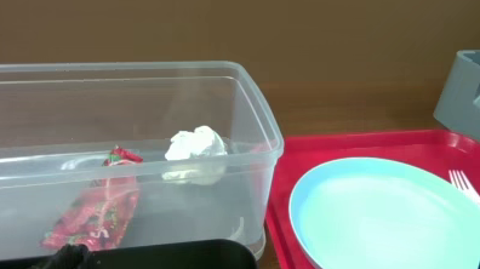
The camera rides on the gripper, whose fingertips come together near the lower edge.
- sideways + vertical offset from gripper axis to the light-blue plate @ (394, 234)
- right: 9.5 cm; down: 17.1 cm
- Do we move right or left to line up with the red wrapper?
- left
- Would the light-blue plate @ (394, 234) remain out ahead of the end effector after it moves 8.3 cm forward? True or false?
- true
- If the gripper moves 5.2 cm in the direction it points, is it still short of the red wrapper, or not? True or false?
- true
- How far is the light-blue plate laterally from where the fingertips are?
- right: 9.5 cm
